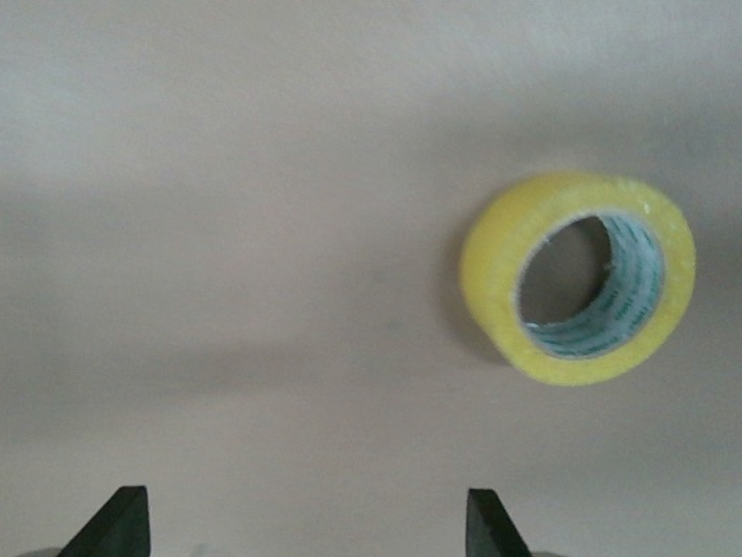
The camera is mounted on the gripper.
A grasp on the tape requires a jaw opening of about 10.9 cm.
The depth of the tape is 29.2 cm.
